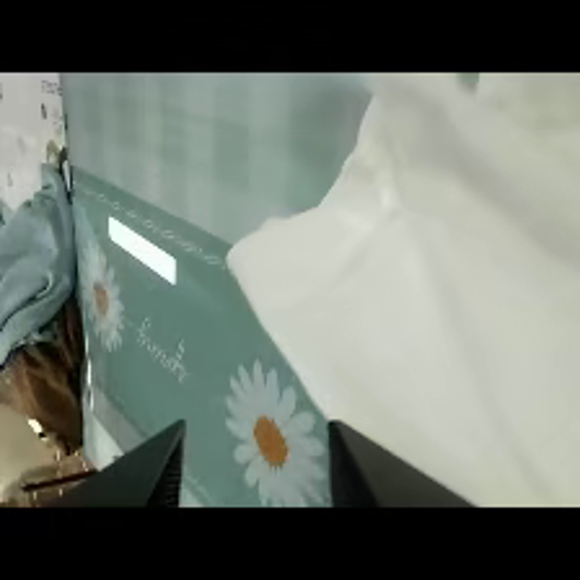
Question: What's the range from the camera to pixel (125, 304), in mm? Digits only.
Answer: 623

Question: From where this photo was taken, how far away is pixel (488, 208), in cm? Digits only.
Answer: 23.3

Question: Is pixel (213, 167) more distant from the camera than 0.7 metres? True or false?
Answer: false

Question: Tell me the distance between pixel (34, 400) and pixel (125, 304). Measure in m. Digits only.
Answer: 0.278

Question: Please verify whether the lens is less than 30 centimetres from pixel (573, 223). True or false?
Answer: true

